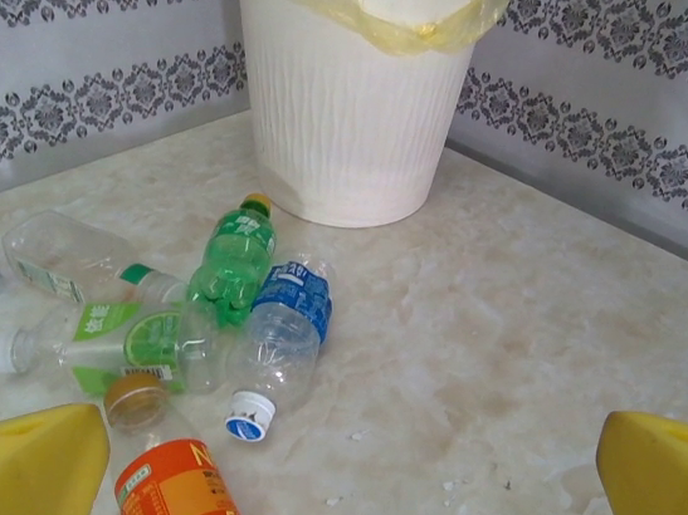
For the orange-labelled bottle @ x=174, y=500 to line up with the gripper, a person would need to move it in this view to the right.
the orange-labelled bottle @ x=174, y=500 is the destination; in depth from the camera, the green bottle @ x=227, y=280 goes closer
Sideways direction for the green bottle @ x=227, y=280 to reach alignment with the gripper, in image terms: right.
